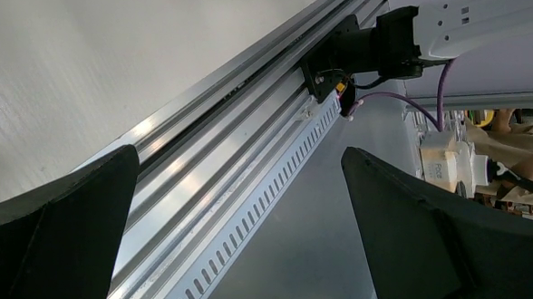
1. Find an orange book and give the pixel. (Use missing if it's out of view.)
missing
2. The distance from the gripper fingertips to the rail near (x=246, y=106) is what? (Use missing if it's out of view.)
230 millimetres.
